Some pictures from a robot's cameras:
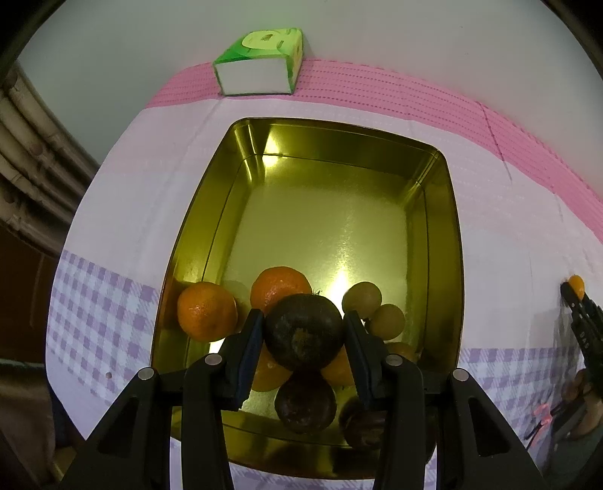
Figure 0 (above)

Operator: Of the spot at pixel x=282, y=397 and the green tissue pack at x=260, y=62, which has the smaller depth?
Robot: the spot at pixel x=282, y=397
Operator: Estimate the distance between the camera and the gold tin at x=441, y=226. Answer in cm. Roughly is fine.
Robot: 15 cm
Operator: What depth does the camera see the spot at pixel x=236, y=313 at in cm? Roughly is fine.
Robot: 14 cm
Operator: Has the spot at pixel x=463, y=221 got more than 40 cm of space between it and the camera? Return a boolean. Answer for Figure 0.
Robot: false
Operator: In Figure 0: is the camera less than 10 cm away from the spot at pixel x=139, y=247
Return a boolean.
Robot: false
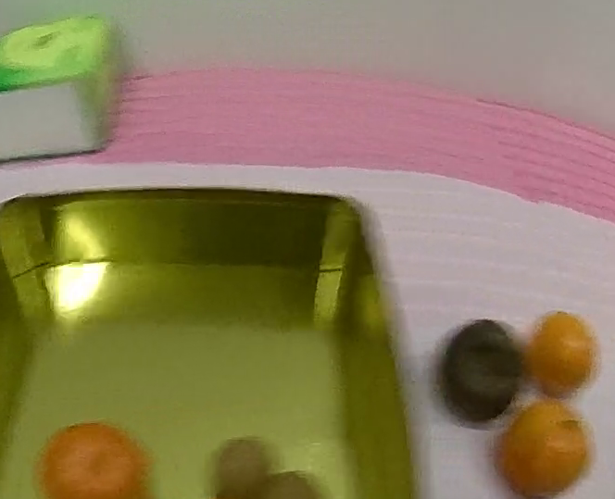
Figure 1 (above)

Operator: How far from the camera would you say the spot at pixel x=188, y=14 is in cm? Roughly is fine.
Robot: 43 cm
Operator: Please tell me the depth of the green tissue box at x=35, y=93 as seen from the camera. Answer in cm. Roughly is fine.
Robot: 33 cm
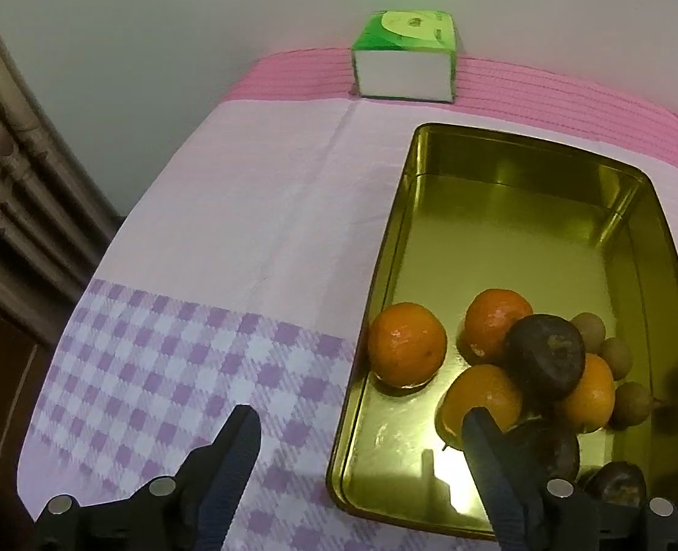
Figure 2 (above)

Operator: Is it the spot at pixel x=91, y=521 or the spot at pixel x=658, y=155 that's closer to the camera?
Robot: the spot at pixel x=91, y=521
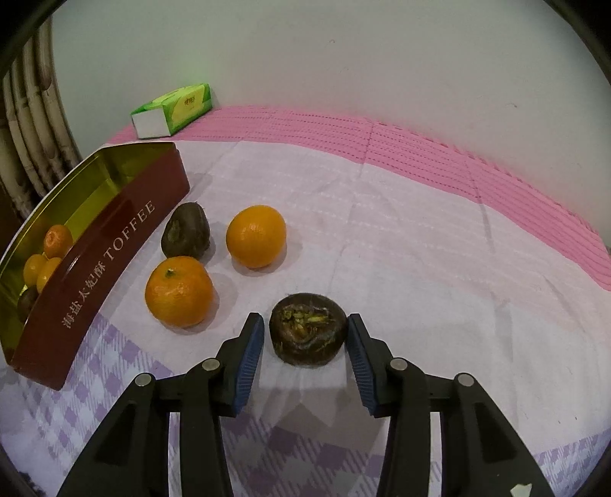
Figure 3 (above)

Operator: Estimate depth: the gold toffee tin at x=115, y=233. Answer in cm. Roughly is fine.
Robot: 13 cm
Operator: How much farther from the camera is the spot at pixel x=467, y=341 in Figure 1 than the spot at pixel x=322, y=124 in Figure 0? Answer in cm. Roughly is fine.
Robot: 8 cm
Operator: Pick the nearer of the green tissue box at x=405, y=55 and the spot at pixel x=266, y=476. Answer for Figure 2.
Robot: the spot at pixel x=266, y=476
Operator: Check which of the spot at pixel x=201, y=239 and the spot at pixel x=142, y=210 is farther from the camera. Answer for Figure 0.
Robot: the spot at pixel x=142, y=210
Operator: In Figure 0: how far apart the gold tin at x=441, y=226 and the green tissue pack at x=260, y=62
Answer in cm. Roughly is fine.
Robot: 26 cm
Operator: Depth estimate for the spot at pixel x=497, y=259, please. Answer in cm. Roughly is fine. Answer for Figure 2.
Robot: 22 cm
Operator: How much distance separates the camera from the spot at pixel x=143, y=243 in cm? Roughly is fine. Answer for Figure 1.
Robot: 28 cm
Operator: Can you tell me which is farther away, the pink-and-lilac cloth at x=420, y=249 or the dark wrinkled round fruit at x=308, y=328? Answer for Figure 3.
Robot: the pink-and-lilac cloth
